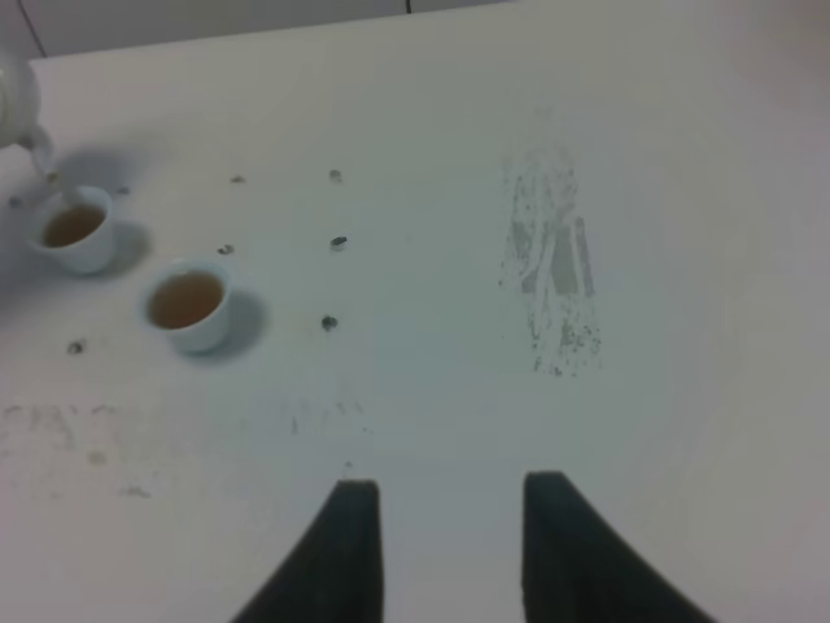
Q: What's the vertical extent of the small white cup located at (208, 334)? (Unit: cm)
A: 3.0
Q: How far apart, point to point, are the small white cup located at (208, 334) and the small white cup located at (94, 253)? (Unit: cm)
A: 11.5
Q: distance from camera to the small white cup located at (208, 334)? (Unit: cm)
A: 45.4
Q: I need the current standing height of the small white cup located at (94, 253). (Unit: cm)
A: 4.6
